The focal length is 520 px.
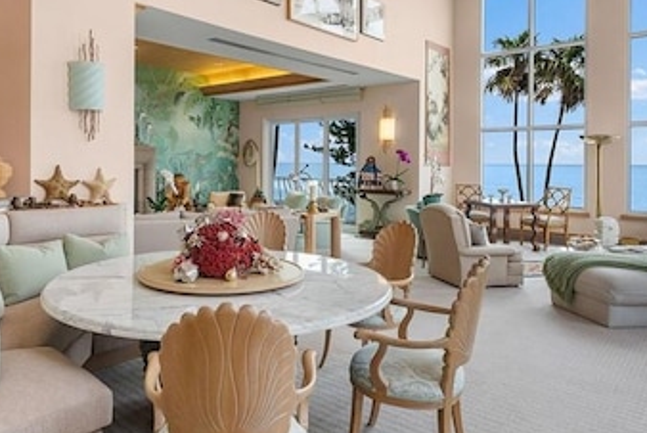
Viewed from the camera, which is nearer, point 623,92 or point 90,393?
point 90,393

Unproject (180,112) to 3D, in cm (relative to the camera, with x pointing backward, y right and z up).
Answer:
(-933, -267, 196)

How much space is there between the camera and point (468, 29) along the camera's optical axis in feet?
29.5

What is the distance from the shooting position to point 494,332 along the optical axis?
425 cm

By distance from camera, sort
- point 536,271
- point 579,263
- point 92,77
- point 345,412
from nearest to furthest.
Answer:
point 345,412
point 92,77
point 579,263
point 536,271

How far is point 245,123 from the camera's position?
35.1 ft

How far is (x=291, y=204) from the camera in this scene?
8.31 metres

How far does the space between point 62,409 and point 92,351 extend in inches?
56.3

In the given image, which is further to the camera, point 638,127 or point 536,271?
point 638,127

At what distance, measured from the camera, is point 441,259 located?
5696mm

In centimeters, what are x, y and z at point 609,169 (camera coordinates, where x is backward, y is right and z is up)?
(-795, 410, 73)

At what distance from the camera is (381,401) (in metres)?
2.18

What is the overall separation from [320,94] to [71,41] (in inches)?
244

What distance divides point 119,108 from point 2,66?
0.91m

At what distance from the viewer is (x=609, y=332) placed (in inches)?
171

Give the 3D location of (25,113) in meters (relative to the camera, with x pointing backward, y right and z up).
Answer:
(-3.49, -2.14, 0.74)

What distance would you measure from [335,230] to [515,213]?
11.8ft

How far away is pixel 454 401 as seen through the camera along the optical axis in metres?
2.26

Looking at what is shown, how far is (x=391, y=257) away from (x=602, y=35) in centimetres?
663

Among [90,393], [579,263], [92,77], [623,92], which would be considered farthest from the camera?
[623,92]

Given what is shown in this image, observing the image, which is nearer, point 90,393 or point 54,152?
point 90,393

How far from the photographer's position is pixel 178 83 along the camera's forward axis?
919cm

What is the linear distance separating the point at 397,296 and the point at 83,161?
8.62ft
